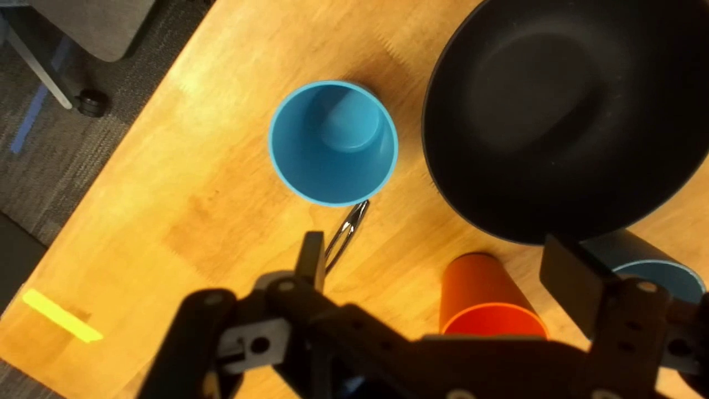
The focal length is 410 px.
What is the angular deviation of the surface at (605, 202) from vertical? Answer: 22 deg
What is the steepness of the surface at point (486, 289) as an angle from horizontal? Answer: 80 deg
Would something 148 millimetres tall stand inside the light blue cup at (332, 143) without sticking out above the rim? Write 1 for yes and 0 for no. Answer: 0
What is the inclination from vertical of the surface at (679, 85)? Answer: 21 deg
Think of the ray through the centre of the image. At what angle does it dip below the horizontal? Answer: 65 deg
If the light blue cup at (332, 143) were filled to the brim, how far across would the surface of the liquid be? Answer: 69 millimetres
